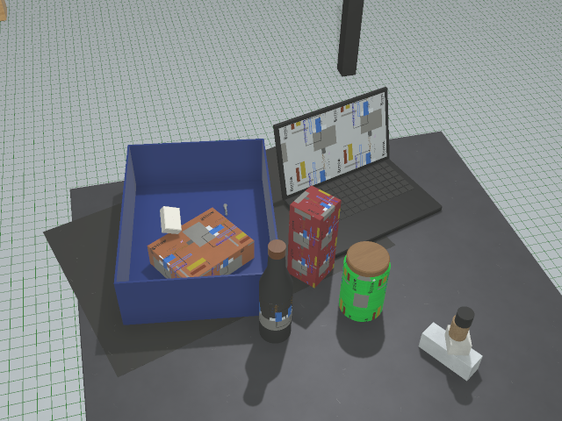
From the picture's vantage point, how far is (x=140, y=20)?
12.566ft

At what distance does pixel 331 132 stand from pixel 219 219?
326 millimetres

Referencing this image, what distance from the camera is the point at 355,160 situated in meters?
1.580

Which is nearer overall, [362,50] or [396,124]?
[396,124]

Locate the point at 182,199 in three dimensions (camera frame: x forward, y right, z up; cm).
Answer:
(152.8, -22.4, 2.5)

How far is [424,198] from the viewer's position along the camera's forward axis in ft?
5.029

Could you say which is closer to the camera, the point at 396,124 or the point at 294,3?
the point at 396,124

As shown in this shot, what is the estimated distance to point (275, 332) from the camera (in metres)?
1.229

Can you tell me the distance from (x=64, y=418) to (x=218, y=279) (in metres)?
1.103

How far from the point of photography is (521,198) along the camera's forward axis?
279.4cm

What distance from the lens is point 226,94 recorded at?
3308 mm

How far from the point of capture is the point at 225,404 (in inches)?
45.58

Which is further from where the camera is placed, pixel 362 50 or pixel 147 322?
pixel 362 50

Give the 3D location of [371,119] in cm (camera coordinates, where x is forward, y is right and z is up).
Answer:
(155.5, 20.8, 21.0)

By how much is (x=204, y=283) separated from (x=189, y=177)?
0.406m

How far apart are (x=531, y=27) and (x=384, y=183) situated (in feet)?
9.087

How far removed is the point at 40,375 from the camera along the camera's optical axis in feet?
7.015

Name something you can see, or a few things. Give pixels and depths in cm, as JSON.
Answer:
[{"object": "box", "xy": [313, 235], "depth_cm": 125.6}]
